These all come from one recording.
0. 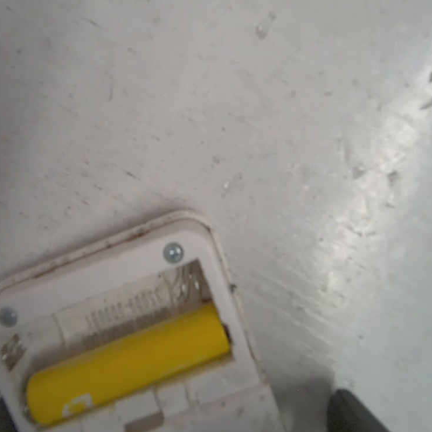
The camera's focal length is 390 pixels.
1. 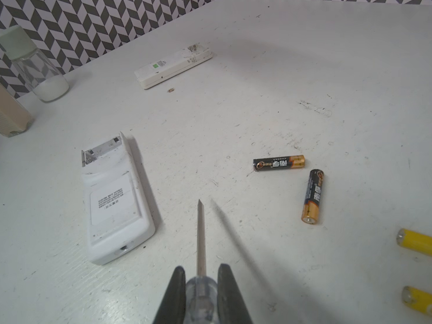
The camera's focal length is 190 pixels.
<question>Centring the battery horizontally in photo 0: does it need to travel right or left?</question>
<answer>right</answer>
